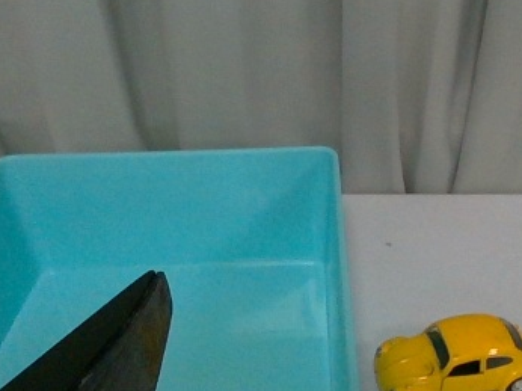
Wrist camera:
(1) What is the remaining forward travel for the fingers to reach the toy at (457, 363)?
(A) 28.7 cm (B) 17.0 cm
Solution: (B)
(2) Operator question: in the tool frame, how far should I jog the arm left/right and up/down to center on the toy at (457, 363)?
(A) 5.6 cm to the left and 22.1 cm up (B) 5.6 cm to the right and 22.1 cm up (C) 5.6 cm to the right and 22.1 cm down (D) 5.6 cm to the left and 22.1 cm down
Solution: (C)
